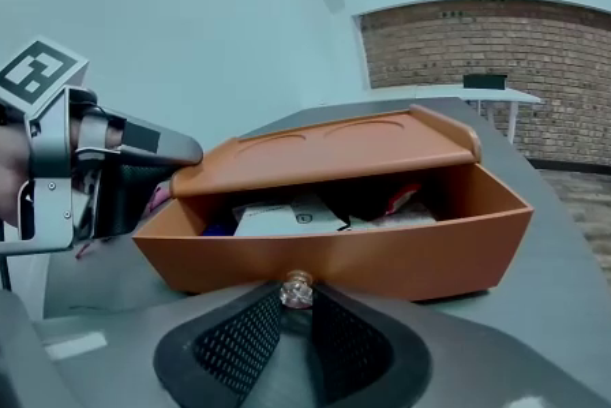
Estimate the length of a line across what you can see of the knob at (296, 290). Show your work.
Physical size ~ 1.7 cm
Endpoints: (296, 270), (296, 309)
Size in pixels = 309 - 270 = 39 px
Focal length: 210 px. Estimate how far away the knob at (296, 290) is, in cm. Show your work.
Distance from the camera = focal length * physical size / size in pixels = 210 * 1.7 / 39 = 9.2 cm
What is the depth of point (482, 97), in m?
0.679
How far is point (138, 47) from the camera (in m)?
0.410
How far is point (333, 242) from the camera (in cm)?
8.2
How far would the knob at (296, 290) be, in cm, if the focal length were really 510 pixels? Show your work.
Distance from the camera = focal length * physical size / size in pixels = 510 * 1.7 / 39 = 22.2 cm
